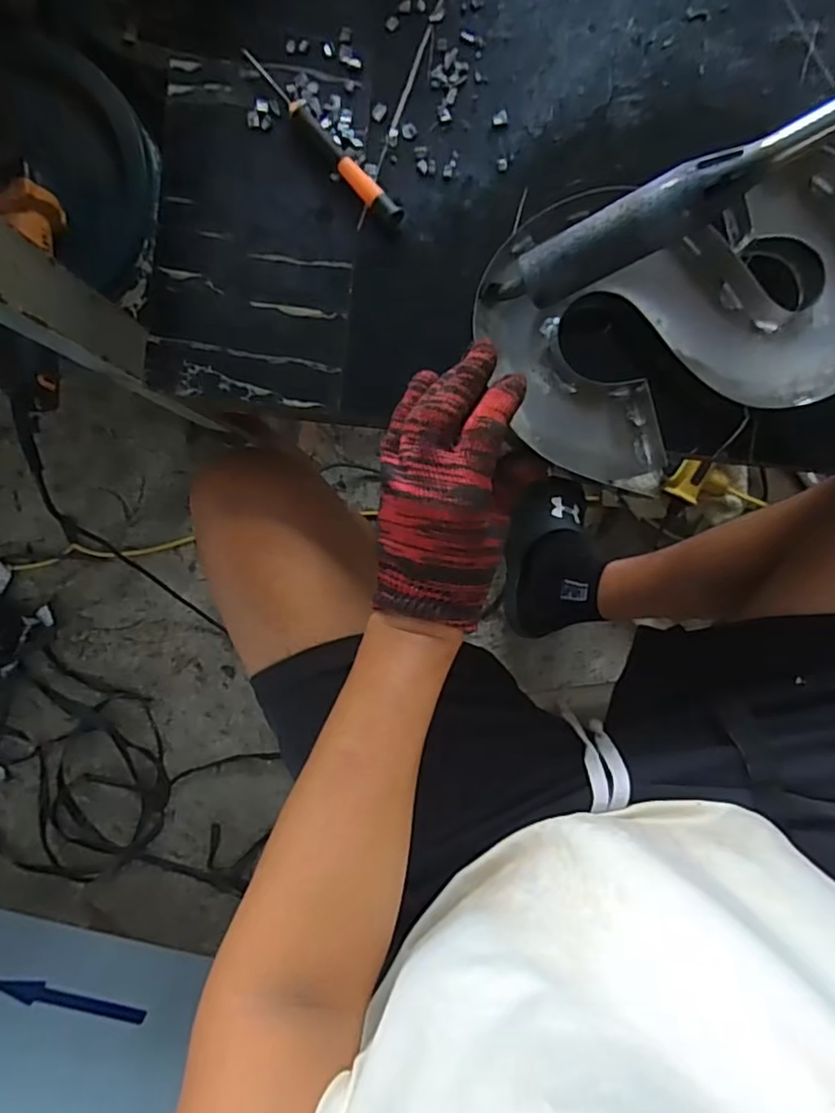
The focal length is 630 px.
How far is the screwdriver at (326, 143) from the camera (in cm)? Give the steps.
Edges: (241, 53), (399, 224)
Actual size parallel to the image plane ≈ 14.4 cm
Size in pixels = √((399 − 241)² + (224 − 53)²) = 233 px
Distance from the camera = focal length × actual size / size in pixels = 630 × 14.4 / 233 = 38.9 cm
